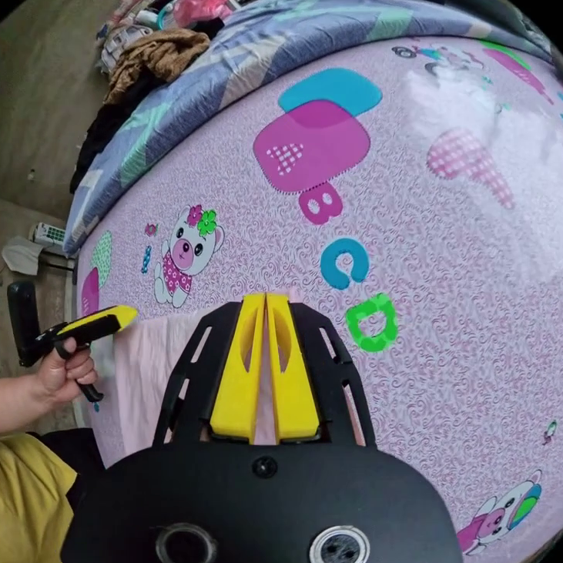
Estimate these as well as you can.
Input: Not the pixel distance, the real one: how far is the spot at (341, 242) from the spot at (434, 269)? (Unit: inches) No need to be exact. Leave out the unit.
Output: 3
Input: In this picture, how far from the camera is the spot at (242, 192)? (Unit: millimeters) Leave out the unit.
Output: 242
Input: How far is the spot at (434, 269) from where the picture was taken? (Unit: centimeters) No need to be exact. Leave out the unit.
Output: 15
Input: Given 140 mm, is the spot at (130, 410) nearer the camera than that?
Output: No.
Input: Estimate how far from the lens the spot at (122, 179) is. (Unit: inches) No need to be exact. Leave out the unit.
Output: 14
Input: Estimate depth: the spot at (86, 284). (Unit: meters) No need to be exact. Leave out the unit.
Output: 0.38
